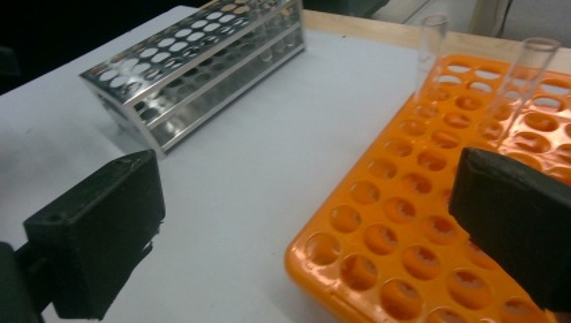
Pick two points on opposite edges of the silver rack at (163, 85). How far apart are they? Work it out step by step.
True span ≈ 11.6 cm
Edges: (178, 22), (236, 98)
Span in pixels = √((236 − 178)² + (98 − 22)²) = 96 px
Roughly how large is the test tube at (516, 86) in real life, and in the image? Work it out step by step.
True span ≈ 6.9 cm
Edges: (486, 141), (544, 37)
Span in pixels = √((544 − 486)² + (141 − 37)²) = 119 px
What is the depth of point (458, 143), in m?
0.195
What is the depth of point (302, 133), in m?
0.295
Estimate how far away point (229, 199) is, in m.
0.254
